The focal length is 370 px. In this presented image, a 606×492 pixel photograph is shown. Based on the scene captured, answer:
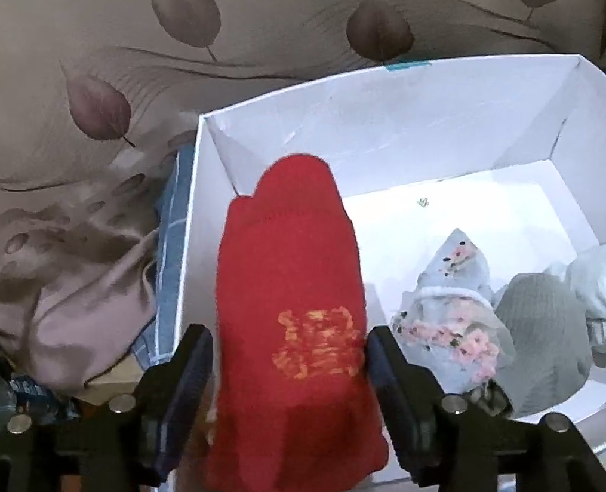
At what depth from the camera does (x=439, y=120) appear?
248 mm

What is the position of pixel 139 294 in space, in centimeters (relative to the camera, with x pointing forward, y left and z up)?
(52.7, 25.2, -7.6)

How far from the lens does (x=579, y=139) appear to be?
23.4cm

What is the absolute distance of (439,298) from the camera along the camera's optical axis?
7.79 inches

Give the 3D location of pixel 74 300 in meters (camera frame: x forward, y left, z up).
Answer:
(0.528, 0.380, -0.094)

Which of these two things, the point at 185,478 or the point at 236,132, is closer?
the point at 185,478

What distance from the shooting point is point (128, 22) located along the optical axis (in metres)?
0.242

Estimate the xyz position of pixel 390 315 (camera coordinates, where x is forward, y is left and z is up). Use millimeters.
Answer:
(245, -60, -48)

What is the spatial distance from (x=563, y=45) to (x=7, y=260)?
31.35 inches

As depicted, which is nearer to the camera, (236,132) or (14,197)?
(236,132)

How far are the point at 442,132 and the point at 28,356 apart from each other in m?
0.741

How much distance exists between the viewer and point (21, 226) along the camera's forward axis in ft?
1.345

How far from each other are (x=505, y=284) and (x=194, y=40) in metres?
0.313

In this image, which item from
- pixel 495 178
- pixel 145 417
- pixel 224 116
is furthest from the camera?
pixel 495 178

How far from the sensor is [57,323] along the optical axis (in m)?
0.521

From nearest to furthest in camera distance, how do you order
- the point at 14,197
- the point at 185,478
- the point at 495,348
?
the point at 185,478 → the point at 495,348 → the point at 14,197

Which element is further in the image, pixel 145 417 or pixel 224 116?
pixel 224 116

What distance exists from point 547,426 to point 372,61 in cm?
32.5

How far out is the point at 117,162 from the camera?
382 mm

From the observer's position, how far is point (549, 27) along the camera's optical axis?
0.798 ft

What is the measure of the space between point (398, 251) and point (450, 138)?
9.8 cm

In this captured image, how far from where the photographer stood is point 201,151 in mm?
208

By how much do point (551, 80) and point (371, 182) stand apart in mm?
176
